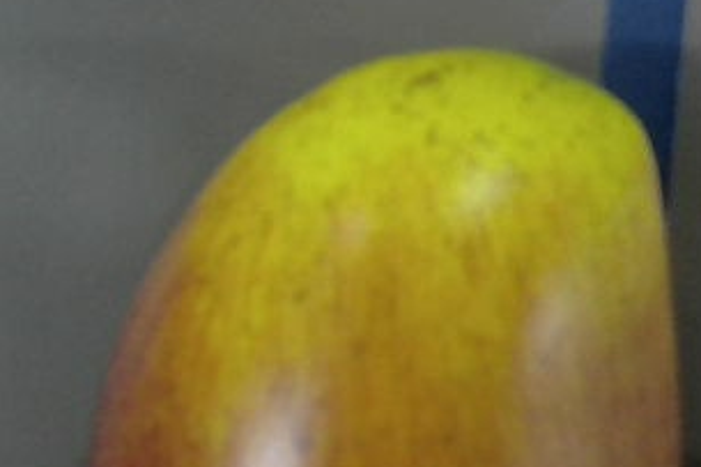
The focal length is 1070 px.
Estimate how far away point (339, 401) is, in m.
0.107
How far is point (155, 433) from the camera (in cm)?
11.6
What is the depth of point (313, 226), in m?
0.113
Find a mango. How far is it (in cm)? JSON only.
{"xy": [396, 369], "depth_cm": 10.7}
